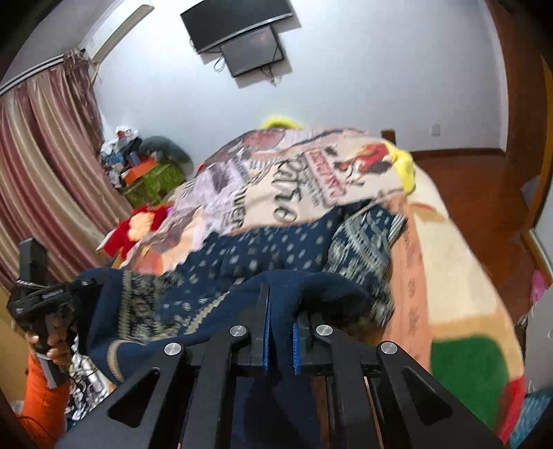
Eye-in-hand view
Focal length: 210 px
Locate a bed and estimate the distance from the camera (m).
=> <460, 263>, 0.219 m
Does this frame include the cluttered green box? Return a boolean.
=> true
